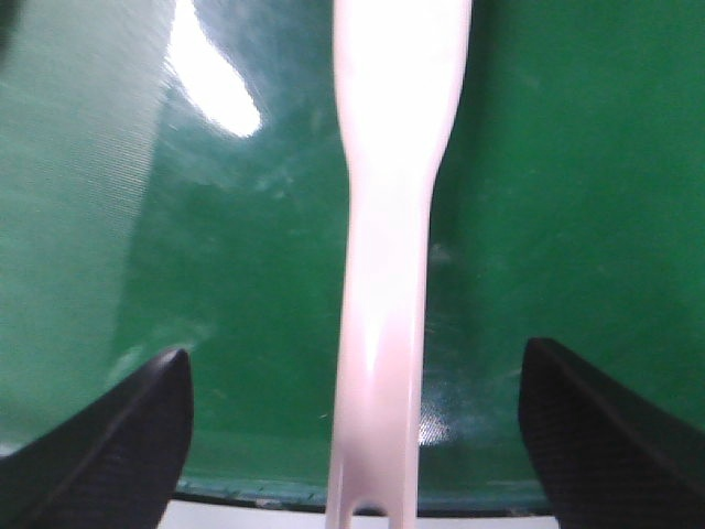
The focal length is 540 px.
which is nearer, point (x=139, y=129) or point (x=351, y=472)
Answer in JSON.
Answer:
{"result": "point (x=351, y=472)"}
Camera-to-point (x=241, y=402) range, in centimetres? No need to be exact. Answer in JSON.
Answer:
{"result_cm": 24}
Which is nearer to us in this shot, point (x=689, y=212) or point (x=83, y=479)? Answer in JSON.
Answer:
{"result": "point (x=83, y=479)"}
